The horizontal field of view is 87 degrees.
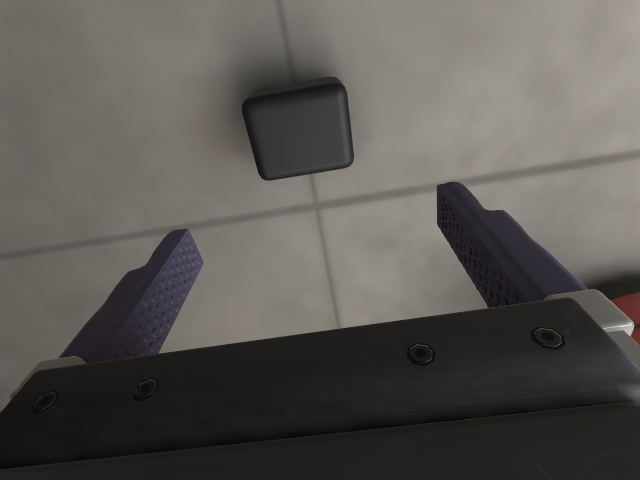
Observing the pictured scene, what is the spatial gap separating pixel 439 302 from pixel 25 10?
664mm

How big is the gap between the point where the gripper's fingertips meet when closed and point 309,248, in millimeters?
365

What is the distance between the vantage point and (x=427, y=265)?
21.30 inches

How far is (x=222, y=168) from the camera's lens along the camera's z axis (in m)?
0.45

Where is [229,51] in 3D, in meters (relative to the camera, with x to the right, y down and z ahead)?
(-0.102, -0.212, 0.378)

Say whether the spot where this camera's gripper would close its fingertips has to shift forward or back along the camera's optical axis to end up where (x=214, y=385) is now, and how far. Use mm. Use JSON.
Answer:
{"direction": "back", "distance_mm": 92}

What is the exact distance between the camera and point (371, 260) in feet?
1.75

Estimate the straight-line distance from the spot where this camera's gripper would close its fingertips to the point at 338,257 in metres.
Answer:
0.38

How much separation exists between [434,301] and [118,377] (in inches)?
22.54

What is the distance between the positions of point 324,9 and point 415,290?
42.1 centimetres

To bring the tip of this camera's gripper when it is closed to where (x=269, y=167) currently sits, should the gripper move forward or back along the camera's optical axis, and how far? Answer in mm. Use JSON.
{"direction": "forward", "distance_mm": 214}

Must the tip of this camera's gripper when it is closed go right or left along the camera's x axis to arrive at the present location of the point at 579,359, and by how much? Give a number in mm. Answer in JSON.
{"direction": "right", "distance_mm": 43}

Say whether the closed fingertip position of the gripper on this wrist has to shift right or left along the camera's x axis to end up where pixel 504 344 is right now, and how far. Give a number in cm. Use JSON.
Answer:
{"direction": "right", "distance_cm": 3.4}

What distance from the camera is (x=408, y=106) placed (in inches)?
16.33

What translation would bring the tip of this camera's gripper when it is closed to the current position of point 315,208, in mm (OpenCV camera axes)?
(-3, -39, 330)

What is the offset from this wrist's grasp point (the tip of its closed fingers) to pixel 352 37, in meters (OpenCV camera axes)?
(0.040, -0.219, 0.223)

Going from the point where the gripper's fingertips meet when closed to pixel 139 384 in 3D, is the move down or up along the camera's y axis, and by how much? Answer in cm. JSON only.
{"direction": "down", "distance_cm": 3.4}

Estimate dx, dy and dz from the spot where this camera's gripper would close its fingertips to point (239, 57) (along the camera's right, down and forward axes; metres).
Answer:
(-0.088, -0.201, 0.229)

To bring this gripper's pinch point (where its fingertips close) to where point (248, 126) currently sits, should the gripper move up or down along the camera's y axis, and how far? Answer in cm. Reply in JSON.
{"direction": "up", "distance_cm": 11.0}

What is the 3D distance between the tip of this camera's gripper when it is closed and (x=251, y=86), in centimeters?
31.1
